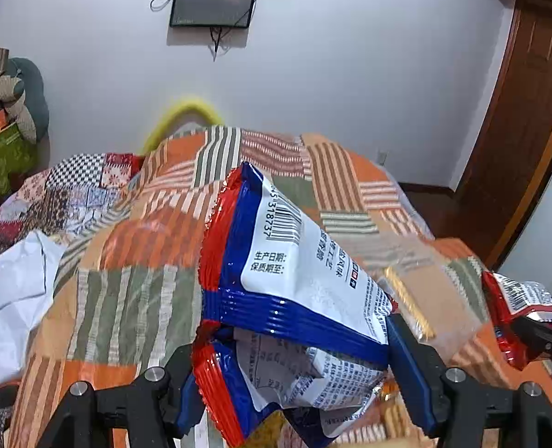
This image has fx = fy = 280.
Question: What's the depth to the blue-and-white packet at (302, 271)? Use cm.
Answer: 8.1 centimeters

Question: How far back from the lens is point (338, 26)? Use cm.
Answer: 128.2 centimeters

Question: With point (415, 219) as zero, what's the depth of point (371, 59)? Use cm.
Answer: 74.2 centimeters

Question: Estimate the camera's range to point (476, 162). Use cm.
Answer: 185.0 centimeters

